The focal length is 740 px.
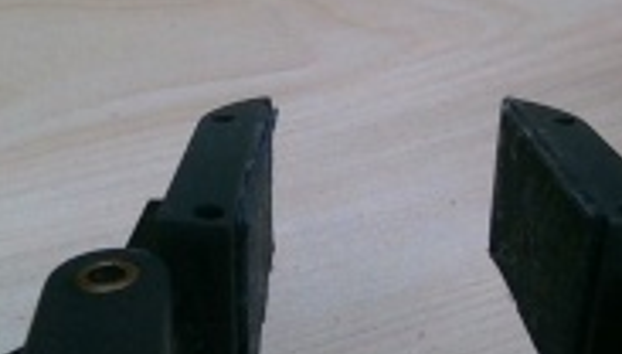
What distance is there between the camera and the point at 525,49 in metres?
0.21

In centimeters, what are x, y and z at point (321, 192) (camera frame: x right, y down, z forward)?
(0.3, 0.4, 17.3)

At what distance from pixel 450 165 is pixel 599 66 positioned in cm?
6.4

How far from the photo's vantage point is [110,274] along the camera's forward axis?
0.08m

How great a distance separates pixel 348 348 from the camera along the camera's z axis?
153mm

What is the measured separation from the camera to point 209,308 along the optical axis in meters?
0.08

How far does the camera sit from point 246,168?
0.301ft

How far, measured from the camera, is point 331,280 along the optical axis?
0.16 m

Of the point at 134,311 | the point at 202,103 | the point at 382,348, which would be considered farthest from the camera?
the point at 202,103

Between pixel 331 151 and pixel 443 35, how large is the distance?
0.179ft

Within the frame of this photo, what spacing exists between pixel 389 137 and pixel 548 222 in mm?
96

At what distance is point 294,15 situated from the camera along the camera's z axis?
20.3 centimetres

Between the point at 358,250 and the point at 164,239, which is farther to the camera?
the point at 358,250

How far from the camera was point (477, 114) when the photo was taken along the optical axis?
19.4 centimetres

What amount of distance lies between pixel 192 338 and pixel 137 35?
0.407ft

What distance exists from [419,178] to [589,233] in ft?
0.33

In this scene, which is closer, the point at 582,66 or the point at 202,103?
the point at 202,103

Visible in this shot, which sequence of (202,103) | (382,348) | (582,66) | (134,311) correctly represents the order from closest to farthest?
(134,311) < (382,348) < (202,103) < (582,66)

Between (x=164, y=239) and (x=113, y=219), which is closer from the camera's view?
(x=164, y=239)

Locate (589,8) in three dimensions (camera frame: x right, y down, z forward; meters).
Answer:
(0.086, -0.052, 0.225)

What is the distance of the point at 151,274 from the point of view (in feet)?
0.25

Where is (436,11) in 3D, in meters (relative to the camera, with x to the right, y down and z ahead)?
(0.037, -0.048, 0.213)

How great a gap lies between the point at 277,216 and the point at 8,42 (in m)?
0.08
